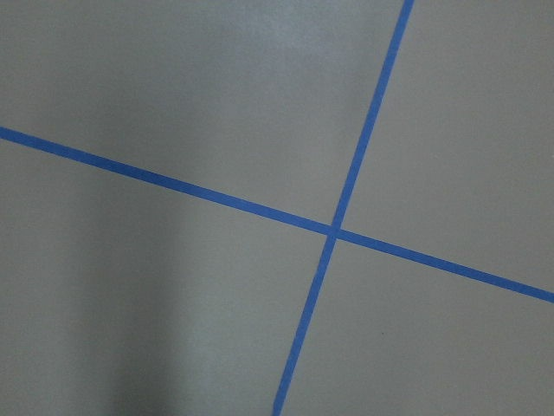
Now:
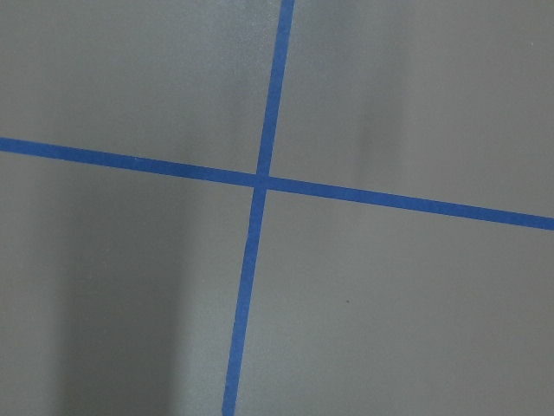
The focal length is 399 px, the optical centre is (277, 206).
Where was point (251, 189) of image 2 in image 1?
[325, 236]
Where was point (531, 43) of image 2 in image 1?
[553, 154]
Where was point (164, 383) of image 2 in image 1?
[234, 379]
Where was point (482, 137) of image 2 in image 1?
[505, 221]
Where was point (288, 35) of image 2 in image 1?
[372, 121]
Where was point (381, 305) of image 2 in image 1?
[408, 340]
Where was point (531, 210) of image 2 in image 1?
[532, 282]
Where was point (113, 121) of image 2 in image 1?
[228, 168]
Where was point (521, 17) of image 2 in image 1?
[548, 133]
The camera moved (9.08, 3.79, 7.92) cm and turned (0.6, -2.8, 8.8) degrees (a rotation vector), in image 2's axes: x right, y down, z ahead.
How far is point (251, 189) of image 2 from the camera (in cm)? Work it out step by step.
Same point in image 1: (325, 236)
Lens distortion: small
With the camera's turn undone = (325, 236) rotated by (-0.6, 2.8, -8.8) degrees = (349, 231)
Parallax in x = 349 − 251 = 98 px
Pixels from centre = 349 − 277 = 72 px
Depth = (focal length × move right − pixels from centre × move ahead) ÷ parallax = (399 × 9.08 − 72 × 7.92) ÷ 98 = (3622.92 − 570.24) ÷ 98 = 3052.68 ÷ 98 = 31.1 cm
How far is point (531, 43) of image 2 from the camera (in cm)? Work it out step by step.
Same point in image 1: (553, 154)
Lens distortion: small
With the camera's turn undone = (553, 154) rotated by (-0.6, 2.8, -8.8) degrees = (571, 112)
Parallax in y = 112 − 43 = 69 px
Pixels from centre = 112 − 206 = -94 px
Depth = (focal length × move down − pixels from centre × move ahead) ÷ parallax = (399 × 3.79 − (-94) × 7.92) ÷ 69 = (1512.21 − (-744.48)) ÷ 69 = 2256.69 ÷ 69 = 32.7 cm
